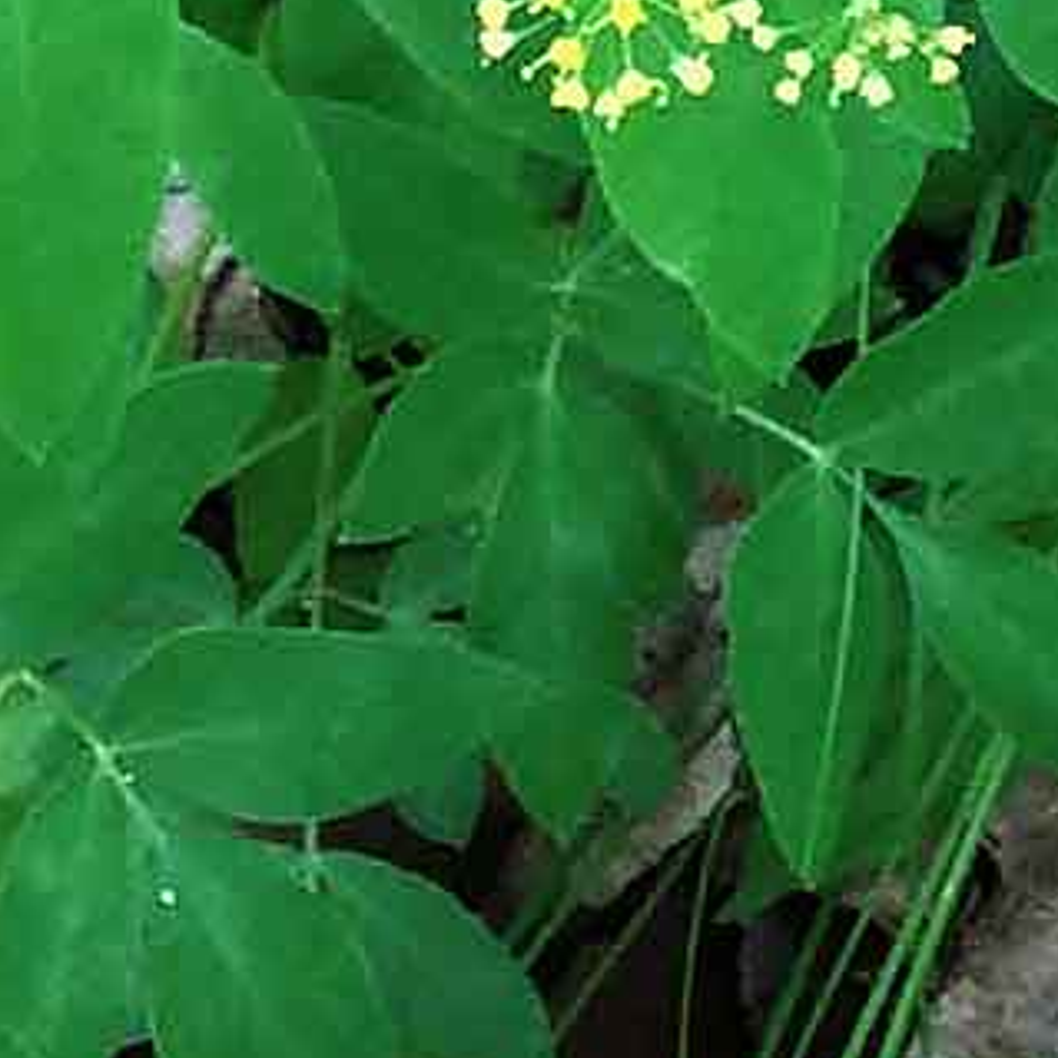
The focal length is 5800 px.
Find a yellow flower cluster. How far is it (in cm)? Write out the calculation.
Location: (698, 28)
Edges: (475, 11), (963, 48)
Size in pixels = √((963 − 475)² + (48 − 11)²) = 489 px
Actual size ≈ 2.3 cm
Distance = focal length × actual size / size in pixels = 5800 × 2.3 / 489 = 27.3 cm
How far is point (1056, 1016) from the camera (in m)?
0.385
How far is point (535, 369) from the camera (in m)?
0.315
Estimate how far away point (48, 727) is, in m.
0.320
